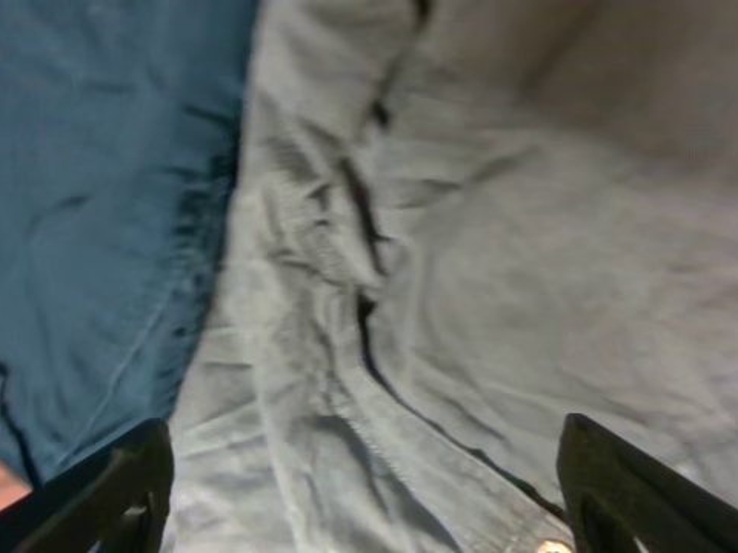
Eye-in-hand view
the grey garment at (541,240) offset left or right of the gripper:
70 millimeters right.
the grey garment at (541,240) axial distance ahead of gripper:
111 millimeters.
